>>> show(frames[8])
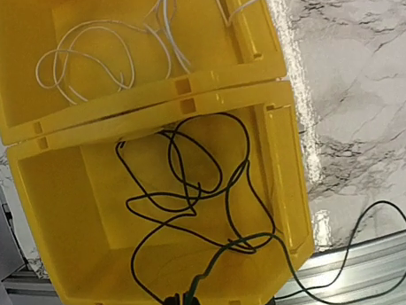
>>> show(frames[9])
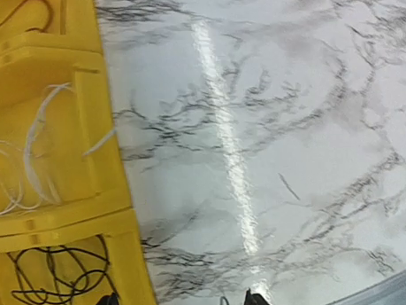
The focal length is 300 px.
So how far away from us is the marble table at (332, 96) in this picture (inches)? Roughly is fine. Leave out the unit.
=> 10
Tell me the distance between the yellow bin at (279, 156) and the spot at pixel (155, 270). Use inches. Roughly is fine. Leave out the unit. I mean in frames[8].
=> 5
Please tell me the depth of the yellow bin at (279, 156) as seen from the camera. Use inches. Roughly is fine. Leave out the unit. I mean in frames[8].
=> 7
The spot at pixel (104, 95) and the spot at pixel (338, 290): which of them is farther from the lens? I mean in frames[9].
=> spot at pixel (338, 290)
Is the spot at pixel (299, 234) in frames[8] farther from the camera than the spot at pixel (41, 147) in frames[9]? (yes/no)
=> No.
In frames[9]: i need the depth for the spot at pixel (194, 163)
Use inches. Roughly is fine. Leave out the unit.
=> 10
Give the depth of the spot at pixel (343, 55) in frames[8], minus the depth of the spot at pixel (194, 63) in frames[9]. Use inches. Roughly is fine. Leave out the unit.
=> -2
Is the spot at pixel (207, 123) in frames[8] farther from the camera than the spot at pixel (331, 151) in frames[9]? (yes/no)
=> No.
